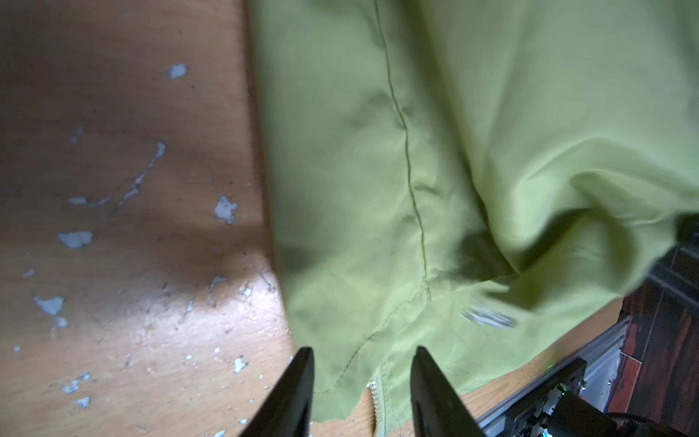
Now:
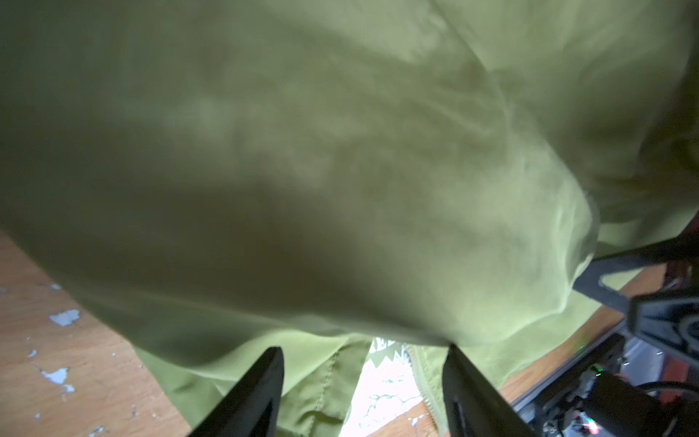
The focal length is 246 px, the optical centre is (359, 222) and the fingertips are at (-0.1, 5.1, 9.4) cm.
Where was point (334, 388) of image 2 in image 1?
[348, 375]
